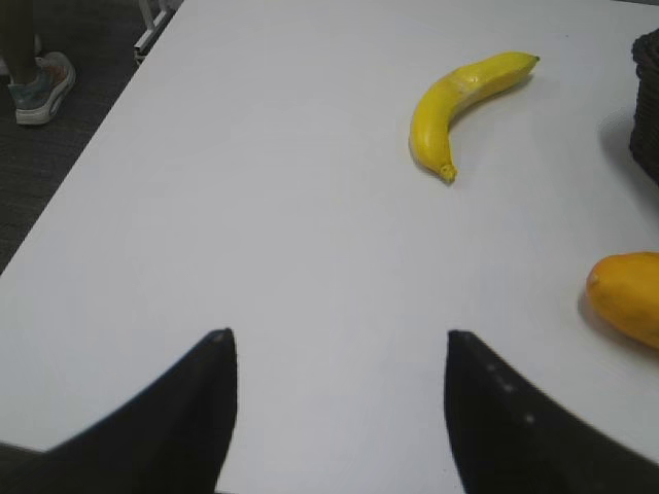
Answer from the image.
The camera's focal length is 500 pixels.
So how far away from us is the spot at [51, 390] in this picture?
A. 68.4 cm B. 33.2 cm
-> B
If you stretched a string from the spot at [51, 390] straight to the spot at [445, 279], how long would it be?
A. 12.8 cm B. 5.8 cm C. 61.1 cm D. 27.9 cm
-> D
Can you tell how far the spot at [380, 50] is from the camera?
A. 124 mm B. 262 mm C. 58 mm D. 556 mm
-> D
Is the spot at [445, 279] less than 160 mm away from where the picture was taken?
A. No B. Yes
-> A
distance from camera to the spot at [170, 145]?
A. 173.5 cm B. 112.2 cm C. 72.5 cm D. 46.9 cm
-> D
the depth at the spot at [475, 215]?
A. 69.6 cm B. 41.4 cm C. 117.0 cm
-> B
